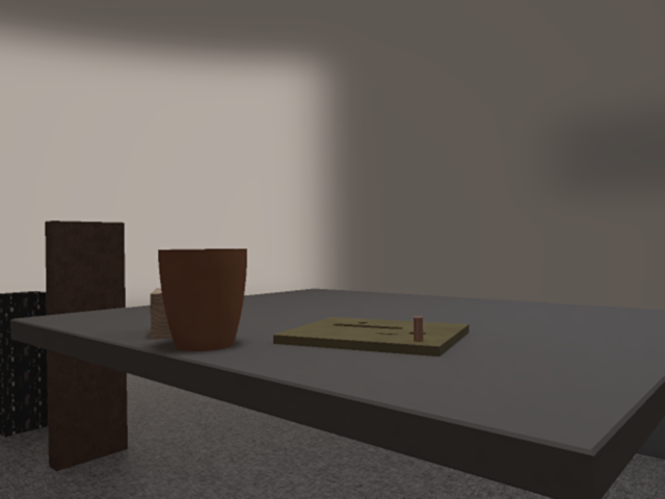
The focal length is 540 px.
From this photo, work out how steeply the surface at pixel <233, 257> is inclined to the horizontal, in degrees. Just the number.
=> 89
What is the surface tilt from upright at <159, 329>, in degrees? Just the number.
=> 0
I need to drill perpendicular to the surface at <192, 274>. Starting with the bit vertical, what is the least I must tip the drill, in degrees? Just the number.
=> 86
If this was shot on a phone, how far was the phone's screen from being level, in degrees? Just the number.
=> 89
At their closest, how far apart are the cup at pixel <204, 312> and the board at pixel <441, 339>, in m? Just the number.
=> 0.037
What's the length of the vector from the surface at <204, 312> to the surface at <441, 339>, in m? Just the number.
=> 0.231
